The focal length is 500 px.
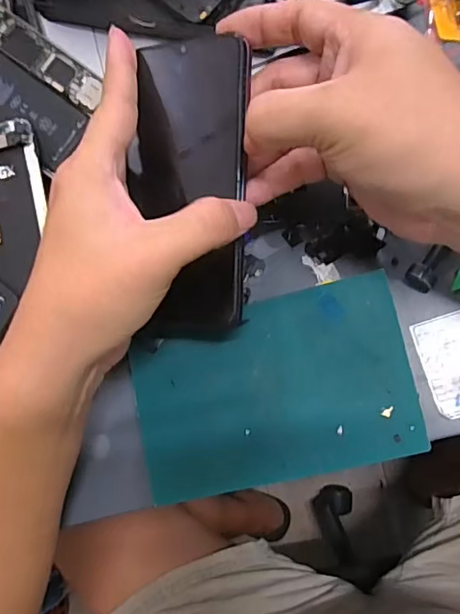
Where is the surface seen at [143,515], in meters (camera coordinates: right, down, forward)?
(-0.097, 0.234, 0.556)

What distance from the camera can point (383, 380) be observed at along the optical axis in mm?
278

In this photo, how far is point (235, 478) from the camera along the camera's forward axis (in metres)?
0.29

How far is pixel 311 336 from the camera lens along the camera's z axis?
0.29 meters

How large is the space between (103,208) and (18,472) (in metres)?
0.14

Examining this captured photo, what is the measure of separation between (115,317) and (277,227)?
135 millimetres

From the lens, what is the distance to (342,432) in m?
0.28

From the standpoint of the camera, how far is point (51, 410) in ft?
0.83

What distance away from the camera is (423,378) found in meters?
0.29

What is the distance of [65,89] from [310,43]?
0.606ft

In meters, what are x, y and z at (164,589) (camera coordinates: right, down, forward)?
(-0.067, 0.292, 0.506)

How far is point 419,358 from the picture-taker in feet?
0.95

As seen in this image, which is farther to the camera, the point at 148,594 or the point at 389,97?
the point at 148,594

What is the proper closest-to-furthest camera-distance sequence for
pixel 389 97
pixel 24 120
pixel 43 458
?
pixel 389 97, pixel 43 458, pixel 24 120

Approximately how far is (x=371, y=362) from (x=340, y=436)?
0.151 feet

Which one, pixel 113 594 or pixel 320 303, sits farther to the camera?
pixel 113 594

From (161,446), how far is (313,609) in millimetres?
347

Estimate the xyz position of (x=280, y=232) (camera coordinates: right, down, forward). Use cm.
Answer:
(3.3, -4.7, 32.8)

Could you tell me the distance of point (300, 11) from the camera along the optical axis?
0.26 m

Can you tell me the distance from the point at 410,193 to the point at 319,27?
97mm

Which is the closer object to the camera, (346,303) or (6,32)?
(346,303)

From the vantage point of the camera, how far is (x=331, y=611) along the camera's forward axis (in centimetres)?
50.9

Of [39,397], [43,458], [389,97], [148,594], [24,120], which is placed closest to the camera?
[389,97]
